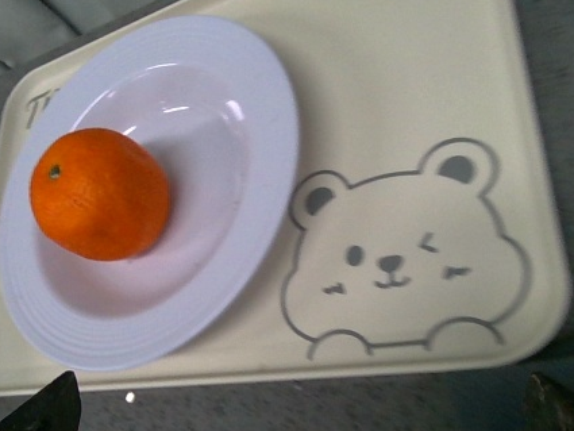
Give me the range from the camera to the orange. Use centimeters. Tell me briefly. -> The depth is 28.7 centimetres.
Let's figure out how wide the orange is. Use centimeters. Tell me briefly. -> I'd put it at 7.8 centimetres.
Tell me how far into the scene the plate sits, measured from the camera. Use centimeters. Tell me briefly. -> It's 30.3 centimetres away.
